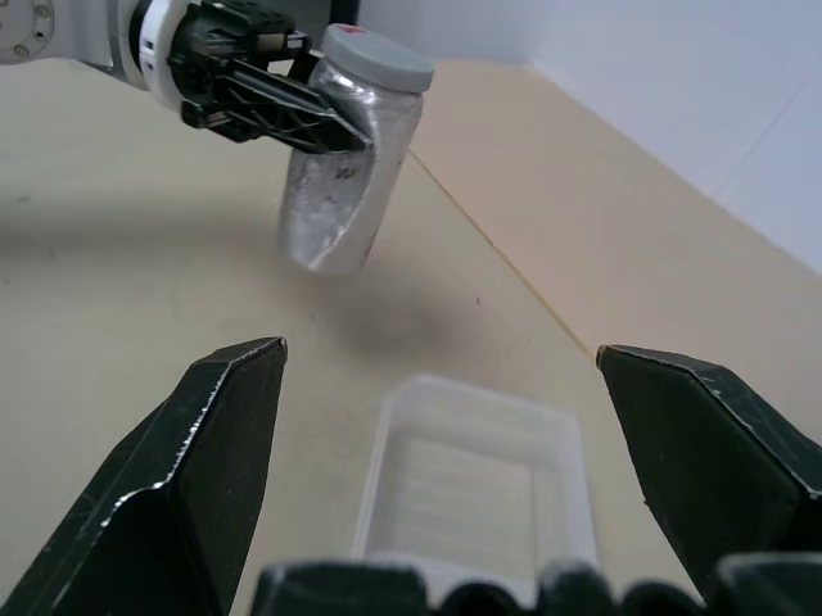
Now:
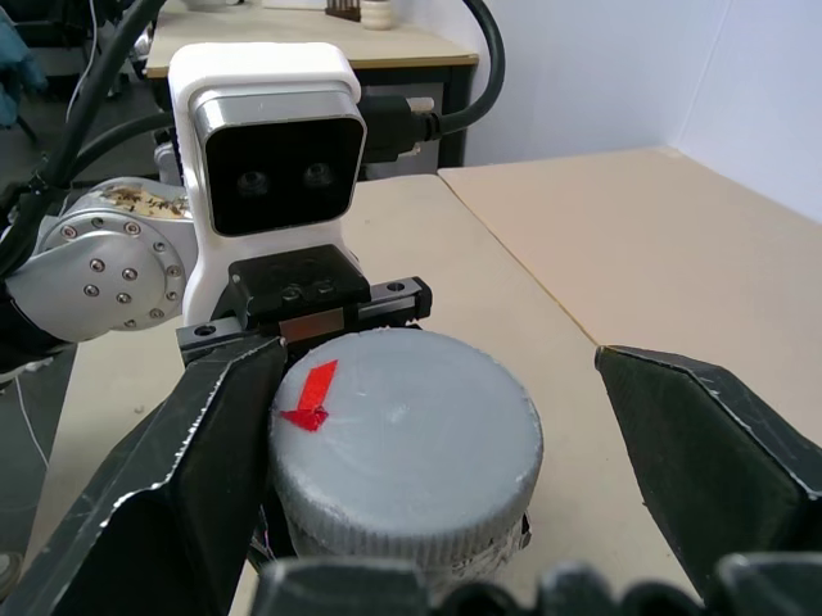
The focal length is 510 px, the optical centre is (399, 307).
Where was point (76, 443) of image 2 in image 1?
out of view
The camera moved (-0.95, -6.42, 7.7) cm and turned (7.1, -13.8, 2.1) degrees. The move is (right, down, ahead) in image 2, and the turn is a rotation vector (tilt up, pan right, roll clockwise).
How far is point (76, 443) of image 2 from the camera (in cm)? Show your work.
Match in image 1: out of view, so can't triangulate
Depth by eye ≈ 31.1 cm
